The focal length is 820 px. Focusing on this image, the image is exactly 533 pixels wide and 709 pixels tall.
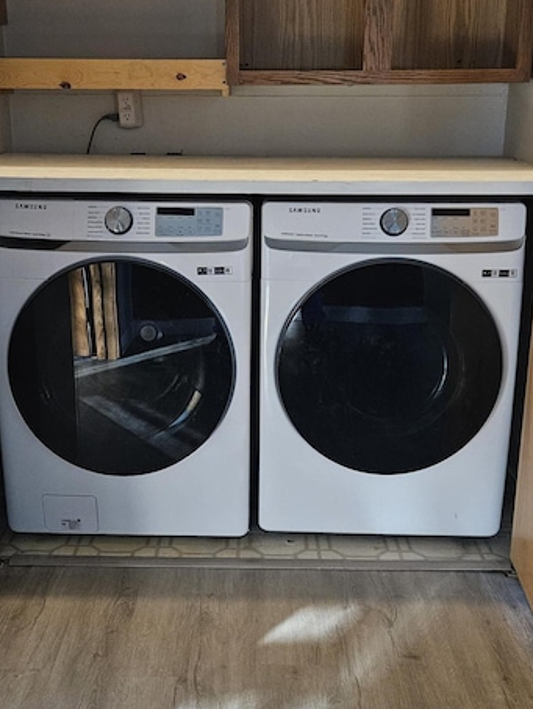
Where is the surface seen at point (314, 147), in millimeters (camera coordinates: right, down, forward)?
(154, -664, 2609)

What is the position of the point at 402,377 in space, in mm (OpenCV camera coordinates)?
(335, 55, 2042)

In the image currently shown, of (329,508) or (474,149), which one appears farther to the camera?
(474,149)

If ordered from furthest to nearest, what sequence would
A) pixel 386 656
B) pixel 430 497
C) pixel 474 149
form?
pixel 474 149, pixel 430 497, pixel 386 656

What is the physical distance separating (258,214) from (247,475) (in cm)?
67

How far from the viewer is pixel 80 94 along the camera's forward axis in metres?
2.53

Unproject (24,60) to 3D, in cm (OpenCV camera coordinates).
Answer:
(-67, -82, 222)

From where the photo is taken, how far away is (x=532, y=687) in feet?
5.66

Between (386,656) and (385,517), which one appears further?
(385,517)

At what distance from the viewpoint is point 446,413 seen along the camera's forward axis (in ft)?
6.81

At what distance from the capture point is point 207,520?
2.15 meters

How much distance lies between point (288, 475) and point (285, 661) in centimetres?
48

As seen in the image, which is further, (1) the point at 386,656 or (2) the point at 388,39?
(2) the point at 388,39

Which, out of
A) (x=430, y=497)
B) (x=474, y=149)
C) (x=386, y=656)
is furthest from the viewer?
(x=474, y=149)

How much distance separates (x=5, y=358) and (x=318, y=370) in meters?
0.78

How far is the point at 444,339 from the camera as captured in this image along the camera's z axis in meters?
2.02

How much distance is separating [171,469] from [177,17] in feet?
4.58

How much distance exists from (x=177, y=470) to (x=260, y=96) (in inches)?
48.4

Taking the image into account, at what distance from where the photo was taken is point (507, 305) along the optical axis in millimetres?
1973

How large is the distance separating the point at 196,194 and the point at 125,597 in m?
0.99

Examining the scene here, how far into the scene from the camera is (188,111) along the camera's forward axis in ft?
8.42

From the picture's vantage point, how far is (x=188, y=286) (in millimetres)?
1963

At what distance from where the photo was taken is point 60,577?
6.80 feet
